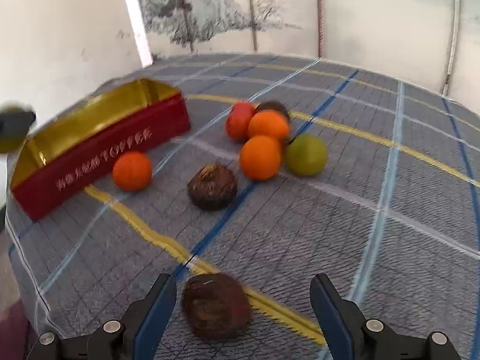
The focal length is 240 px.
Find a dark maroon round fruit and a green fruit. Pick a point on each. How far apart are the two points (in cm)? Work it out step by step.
Dark maroon round fruit: at (272, 104), depth ≈ 24.2 cm
Green fruit: at (307, 154), depth ≈ 18.1 cm
Difference in the image plane ≈ 7.5 cm
Depth difference = 24.2 - 18.1 = 6.1 cm
Distance = √(difference in the image plane² + depth difference²) = √(7.5² + 6.1²) = 9.7 cm
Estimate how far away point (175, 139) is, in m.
0.263
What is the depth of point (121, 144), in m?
0.222
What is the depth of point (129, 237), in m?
0.171
